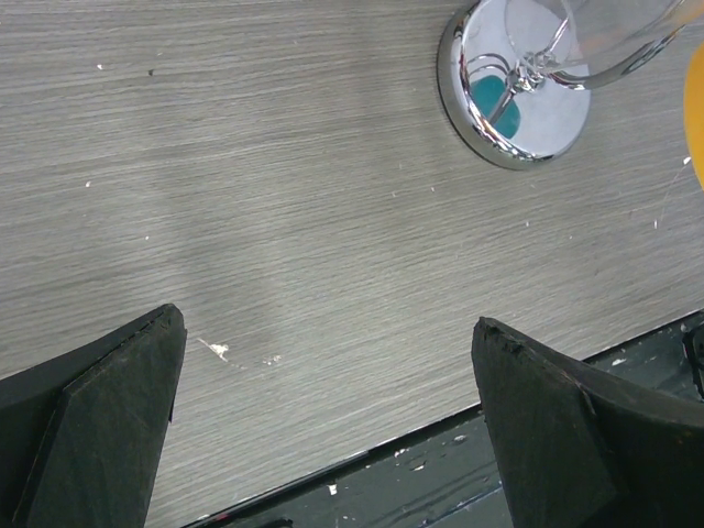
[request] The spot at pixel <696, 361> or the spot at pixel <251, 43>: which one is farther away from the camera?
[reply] The spot at pixel <696, 361>
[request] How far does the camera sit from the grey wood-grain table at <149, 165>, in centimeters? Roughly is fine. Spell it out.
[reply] Twenty-nine centimetres
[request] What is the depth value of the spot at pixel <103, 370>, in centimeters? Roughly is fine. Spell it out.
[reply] Nine centimetres
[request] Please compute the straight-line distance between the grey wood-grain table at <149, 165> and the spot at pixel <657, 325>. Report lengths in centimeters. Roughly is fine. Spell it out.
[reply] Forty-seven centimetres
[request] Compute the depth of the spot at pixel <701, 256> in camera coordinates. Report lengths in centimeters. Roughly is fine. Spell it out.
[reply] Forty-nine centimetres
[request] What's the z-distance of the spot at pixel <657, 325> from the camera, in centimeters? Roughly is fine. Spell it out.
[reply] Forty-six centimetres
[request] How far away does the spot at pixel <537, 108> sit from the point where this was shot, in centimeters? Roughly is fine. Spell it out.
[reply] Thirty-nine centimetres
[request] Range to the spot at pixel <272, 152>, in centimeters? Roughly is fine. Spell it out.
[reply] Thirty-two centimetres
